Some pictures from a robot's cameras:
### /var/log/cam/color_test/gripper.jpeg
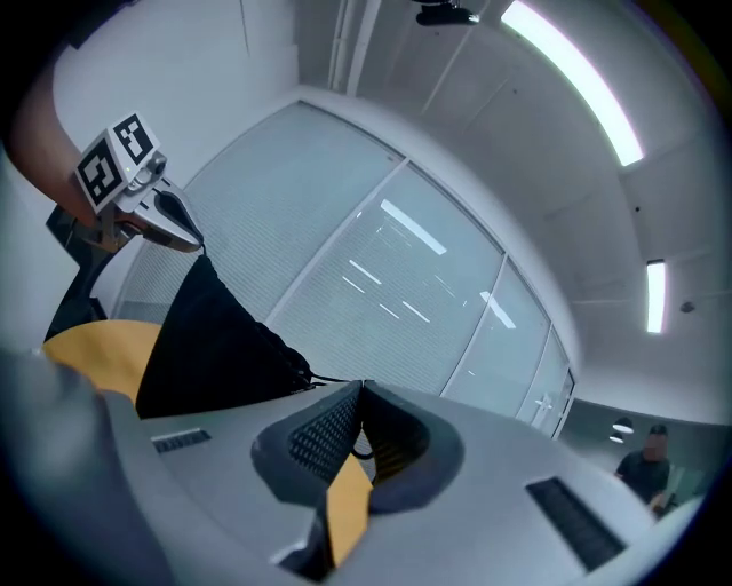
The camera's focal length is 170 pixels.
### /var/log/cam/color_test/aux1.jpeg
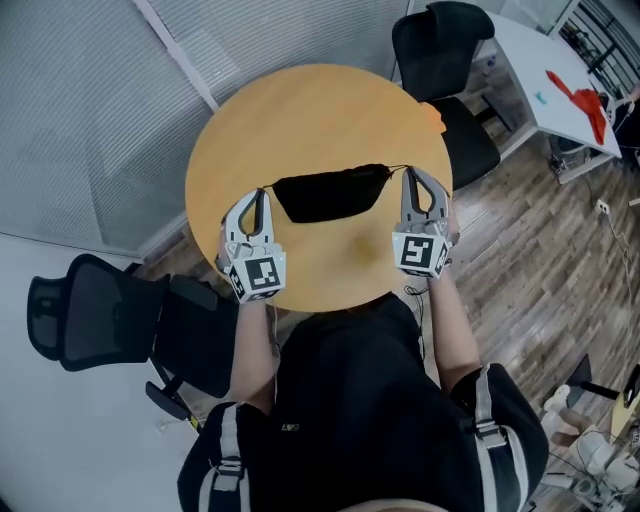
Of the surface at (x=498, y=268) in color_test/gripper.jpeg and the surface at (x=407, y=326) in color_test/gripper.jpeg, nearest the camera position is the surface at (x=407, y=326) in color_test/gripper.jpeg.
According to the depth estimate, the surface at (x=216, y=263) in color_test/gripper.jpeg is 0.754 m from the camera.
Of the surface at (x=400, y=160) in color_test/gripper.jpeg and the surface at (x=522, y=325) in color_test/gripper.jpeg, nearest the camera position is the surface at (x=400, y=160) in color_test/gripper.jpeg.
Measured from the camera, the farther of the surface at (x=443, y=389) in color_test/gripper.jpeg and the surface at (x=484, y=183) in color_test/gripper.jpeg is the surface at (x=484, y=183) in color_test/gripper.jpeg.
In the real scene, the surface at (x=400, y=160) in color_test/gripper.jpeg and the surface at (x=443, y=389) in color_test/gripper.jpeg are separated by 1.590 m, point to point.
